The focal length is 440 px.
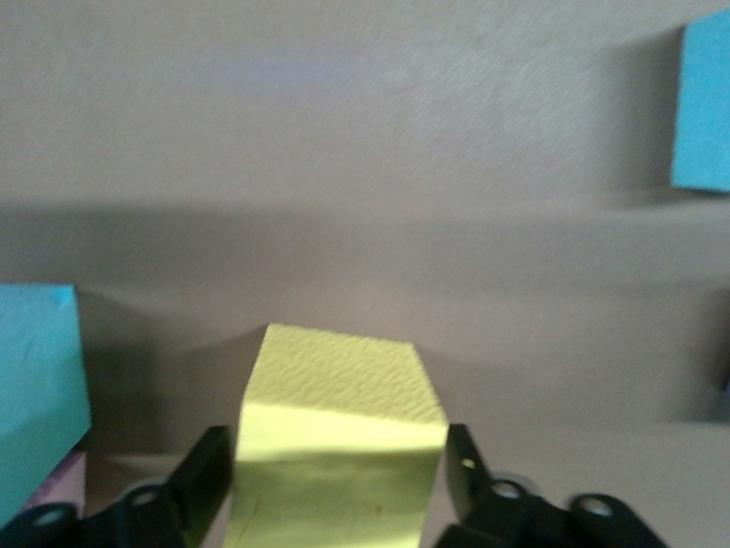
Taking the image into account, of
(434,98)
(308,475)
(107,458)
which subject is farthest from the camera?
(107,458)

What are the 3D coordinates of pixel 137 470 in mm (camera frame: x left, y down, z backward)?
(98, 83, -186)

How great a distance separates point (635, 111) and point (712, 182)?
37 millimetres

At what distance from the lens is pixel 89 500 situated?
0.617 ft

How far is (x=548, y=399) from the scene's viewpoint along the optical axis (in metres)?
0.194

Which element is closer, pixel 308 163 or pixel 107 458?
pixel 308 163

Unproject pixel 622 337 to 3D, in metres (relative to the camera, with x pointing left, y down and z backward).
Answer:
(-0.110, 0.027, -0.189)

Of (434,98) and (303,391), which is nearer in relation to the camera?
(303,391)

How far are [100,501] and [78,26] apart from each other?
186 millimetres

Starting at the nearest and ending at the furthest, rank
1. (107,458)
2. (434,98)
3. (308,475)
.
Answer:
(308,475), (434,98), (107,458)

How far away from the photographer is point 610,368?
0.631 feet

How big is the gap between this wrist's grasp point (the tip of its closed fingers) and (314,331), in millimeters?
41

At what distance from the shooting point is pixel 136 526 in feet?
0.313

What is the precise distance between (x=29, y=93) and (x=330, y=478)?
0.519ft

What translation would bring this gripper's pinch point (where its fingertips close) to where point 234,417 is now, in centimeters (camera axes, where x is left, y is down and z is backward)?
(4.5, -0.1, -2.0)

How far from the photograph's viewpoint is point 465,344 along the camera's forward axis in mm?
184

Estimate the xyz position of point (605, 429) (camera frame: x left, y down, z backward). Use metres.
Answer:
(-0.109, 0.070, -0.200)

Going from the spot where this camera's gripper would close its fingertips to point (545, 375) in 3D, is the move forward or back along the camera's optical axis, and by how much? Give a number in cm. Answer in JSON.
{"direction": "forward", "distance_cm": 2.7}

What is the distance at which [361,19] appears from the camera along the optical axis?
0.149 metres

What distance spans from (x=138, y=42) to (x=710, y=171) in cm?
20.2

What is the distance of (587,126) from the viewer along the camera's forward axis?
0.165 m

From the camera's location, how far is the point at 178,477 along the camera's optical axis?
11.8 centimetres

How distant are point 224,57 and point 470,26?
86mm

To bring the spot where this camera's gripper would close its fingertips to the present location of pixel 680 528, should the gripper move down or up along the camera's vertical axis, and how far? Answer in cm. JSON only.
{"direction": "down", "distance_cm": 6.6}

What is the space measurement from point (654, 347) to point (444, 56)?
0.496 feet

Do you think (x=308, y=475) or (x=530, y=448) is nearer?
(x=308, y=475)

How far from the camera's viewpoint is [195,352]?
0.573 feet
